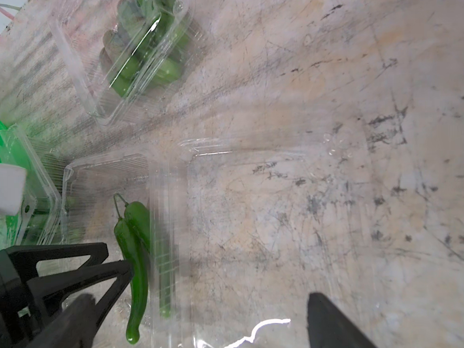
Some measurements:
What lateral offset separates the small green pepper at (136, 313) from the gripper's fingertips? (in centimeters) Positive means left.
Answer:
5.6
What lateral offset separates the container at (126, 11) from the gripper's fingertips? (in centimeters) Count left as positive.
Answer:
8.0
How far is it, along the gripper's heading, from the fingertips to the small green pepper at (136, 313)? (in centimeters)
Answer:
8.7
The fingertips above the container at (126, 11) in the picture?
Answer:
no
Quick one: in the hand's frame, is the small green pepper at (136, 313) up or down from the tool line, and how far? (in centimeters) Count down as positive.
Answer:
12.2
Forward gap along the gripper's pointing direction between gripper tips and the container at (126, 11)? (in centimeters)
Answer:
25.0
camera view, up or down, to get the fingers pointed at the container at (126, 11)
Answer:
up
